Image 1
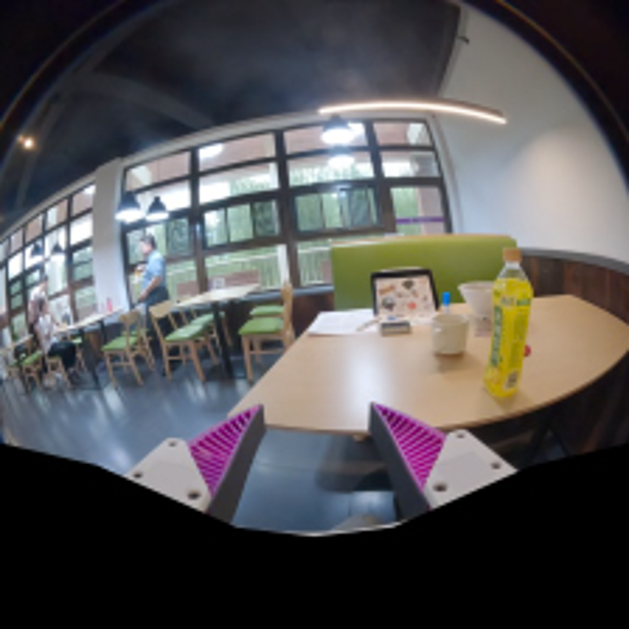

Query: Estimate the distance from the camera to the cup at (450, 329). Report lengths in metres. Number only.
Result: 0.43
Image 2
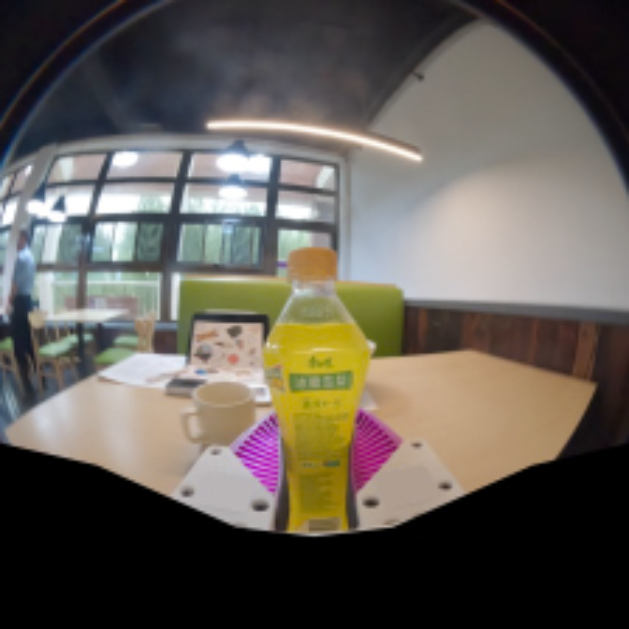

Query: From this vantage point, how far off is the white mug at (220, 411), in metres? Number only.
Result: 0.25
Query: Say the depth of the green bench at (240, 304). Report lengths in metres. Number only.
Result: 1.20
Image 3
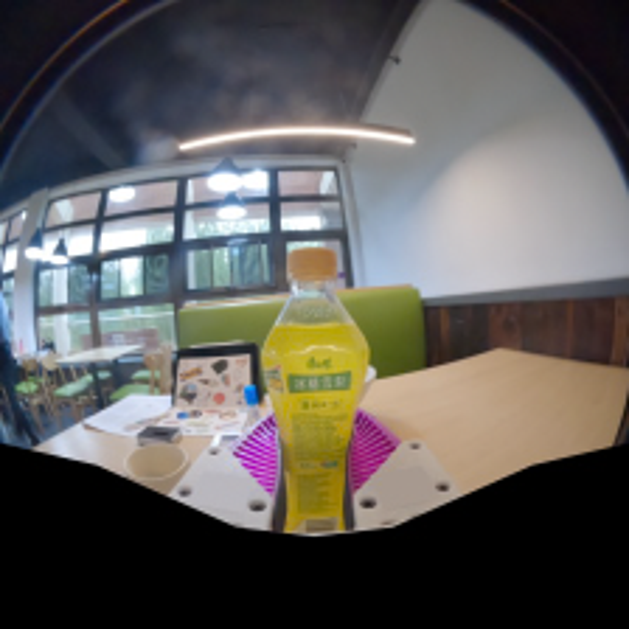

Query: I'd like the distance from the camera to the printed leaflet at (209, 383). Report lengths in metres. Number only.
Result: 0.57
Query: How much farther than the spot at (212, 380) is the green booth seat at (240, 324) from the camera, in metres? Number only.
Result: 0.54
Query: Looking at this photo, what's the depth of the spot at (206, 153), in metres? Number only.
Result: 2.28
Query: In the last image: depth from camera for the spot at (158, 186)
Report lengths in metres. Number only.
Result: 2.42
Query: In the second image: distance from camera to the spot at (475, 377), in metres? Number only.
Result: 0.58
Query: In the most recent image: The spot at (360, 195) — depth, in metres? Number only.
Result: 2.51
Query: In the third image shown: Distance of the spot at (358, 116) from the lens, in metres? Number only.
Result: 2.03
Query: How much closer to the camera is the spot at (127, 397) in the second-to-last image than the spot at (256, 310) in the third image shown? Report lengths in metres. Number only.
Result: 0.79
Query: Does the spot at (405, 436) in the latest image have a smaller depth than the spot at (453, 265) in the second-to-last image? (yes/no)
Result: Yes.
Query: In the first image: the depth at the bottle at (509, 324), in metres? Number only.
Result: 0.26
